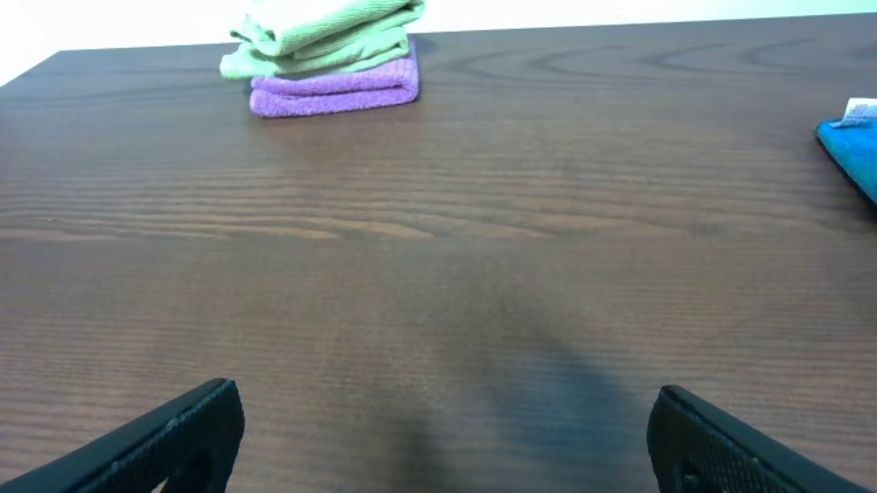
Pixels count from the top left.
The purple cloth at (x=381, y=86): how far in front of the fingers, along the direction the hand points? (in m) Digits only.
0.356

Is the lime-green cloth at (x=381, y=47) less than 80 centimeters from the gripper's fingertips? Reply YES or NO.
YES

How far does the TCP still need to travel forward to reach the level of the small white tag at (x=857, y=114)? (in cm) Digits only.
25.6

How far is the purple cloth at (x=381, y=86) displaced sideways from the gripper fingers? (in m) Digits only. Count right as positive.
-0.055

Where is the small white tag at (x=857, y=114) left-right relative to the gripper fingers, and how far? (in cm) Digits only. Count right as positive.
29.8

